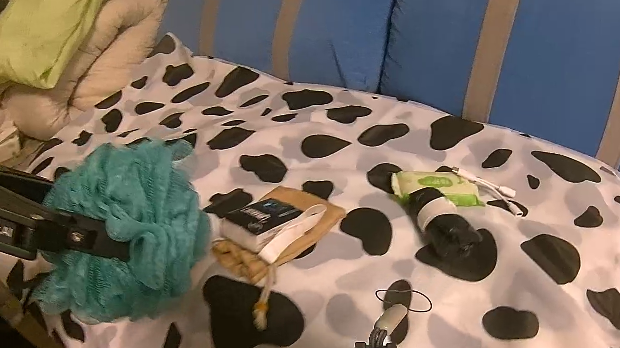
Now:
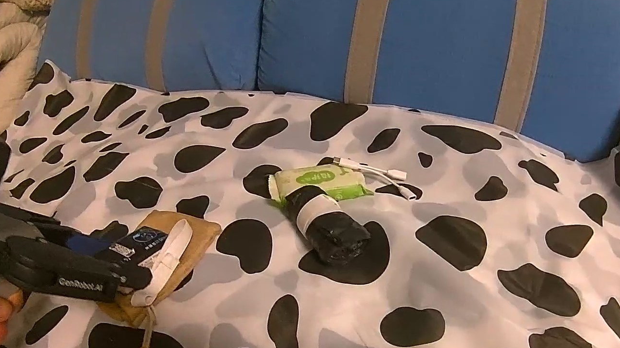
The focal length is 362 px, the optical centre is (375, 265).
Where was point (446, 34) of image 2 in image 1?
[561, 68]
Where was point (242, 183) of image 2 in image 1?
[366, 176]
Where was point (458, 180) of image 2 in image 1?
[560, 205]
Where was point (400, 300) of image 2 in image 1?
[501, 300]
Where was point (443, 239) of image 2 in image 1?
[543, 254]
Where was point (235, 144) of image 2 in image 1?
[359, 140]
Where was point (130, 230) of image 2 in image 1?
[256, 199]
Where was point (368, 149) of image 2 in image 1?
[482, 165]
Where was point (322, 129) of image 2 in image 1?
[441, 140]
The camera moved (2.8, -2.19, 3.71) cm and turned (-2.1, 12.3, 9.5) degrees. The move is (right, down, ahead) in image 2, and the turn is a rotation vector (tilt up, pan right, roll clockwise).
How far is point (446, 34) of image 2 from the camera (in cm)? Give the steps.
Same point in image 1: (561, 68)
Lens distortion: too large to triangulate
Depth by eye ~ 41.3 cm
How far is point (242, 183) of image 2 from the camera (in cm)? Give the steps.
Same point in image 1: (366, 176)
Lens distortion: too large to triangulate
Depth by eye ~ 39.4 cm
